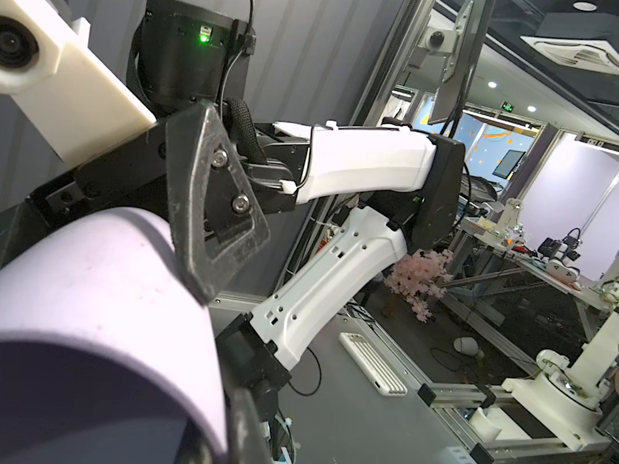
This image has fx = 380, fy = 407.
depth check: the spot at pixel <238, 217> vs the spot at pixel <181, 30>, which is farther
spot at pixel <181, 30>
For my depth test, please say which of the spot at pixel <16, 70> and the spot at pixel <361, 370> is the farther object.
spot at pixel <361, 370>
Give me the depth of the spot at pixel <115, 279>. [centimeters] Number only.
8.0
